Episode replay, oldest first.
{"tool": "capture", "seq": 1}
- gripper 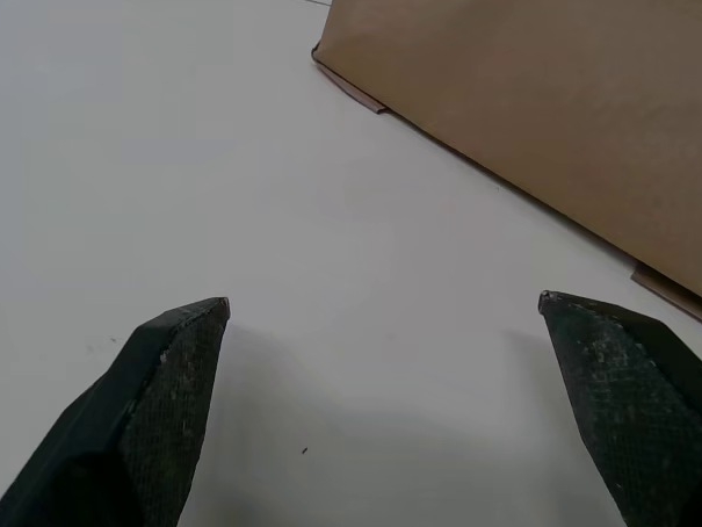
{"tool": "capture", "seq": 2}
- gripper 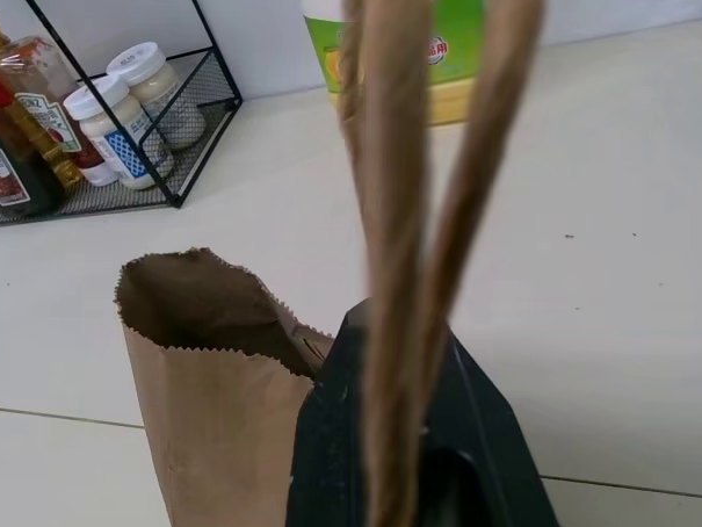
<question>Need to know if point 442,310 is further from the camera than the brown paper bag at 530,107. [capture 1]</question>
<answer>no</answer>
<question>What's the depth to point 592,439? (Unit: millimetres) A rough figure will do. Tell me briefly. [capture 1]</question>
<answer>It's about 81 mm away.</answer>
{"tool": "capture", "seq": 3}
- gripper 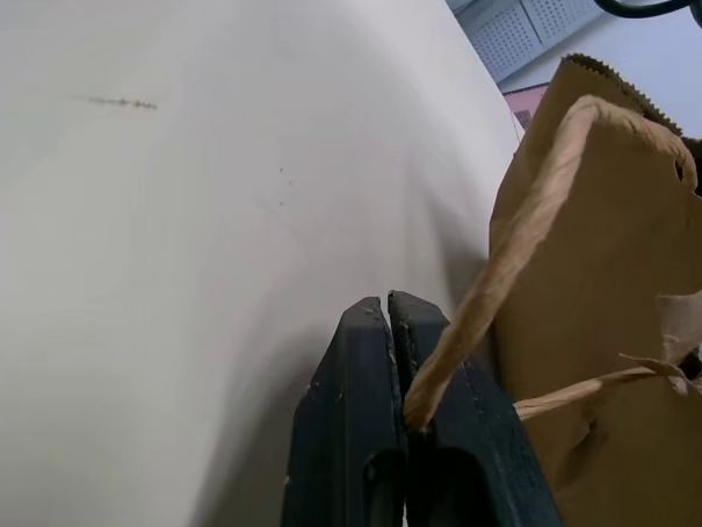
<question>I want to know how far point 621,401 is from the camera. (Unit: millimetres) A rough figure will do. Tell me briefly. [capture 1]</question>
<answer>Around 74 mm.</answer>
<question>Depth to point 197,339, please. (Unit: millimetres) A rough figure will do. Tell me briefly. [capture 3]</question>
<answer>It's about 84 mm away.</answer>
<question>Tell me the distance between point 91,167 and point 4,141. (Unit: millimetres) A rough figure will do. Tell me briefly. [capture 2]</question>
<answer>About 78 mm, straight-line.</answer>
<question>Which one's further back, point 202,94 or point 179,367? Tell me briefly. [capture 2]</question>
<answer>Point 202,94 lies farther out.</answer>
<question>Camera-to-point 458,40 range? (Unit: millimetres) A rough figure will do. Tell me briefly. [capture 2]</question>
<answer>It's roughly 341 mm from the lens.</answer>
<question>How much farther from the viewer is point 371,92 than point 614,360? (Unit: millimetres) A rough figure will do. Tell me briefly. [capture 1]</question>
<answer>My estimate is 107 mm.</answer>
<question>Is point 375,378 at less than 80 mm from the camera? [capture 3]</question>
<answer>yes</answer>
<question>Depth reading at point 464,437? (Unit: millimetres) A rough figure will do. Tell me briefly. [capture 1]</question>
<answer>103 mm.</answer>
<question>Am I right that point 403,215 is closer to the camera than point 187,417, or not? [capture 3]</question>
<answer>no</answer>
